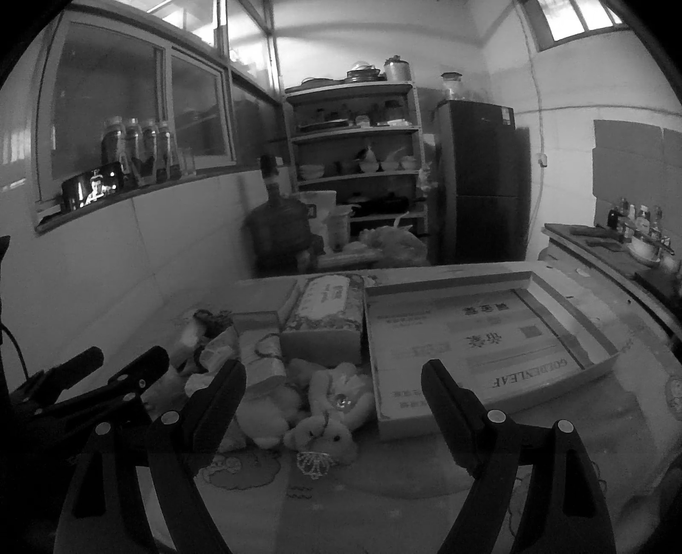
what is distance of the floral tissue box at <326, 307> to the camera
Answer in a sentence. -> In this image, the depth of the floral tissue box at <326, 307> is roughly 29.8 centimetres.
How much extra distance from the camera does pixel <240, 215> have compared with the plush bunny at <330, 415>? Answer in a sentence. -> The range offset of pixel <240, 215> beyond the plush bunny at <330, 415> is 80.4 centimetres.
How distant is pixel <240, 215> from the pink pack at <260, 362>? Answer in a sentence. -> A string stretched from the pink pack at <260, 362> to pixel <240, 215> would measure 92.4 centimetres.
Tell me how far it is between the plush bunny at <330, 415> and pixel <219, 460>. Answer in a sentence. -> The direct distance between the plush bunny at <330, 415> and pixel <219, 460> works out to 11.9 centimetres.
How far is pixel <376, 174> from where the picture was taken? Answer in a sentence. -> Looking through the camera, pixel <376, 174> is about 182.5 centimetres away.
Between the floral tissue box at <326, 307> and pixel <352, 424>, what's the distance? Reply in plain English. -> Straight-line distance, the floral tissue box at <326, 307> to pixel <352, 424>: 13.9 centimetres.
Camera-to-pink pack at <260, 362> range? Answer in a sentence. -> The depth of the pink pack at <260, 362> is 22.0 centimetres.
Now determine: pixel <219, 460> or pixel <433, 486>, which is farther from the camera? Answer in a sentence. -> Comparing pixel <433, 486> and pixel <219, 460>, the more distant object is pixel <219, 460>.
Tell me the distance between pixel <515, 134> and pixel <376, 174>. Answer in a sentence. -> As the crow flies, pixel <515, 134> to pixel <376, 174> is 116.9 centimetres.
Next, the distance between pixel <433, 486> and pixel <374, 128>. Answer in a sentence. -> As the crow flies, pixel <433, 486> to pixel <374, 128> is 204.2 centimetres.
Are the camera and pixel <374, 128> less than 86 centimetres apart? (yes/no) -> No.
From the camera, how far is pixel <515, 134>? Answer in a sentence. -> Along the camera's viewing axis, pixel <515, 134> is 134.8 centimetres out.
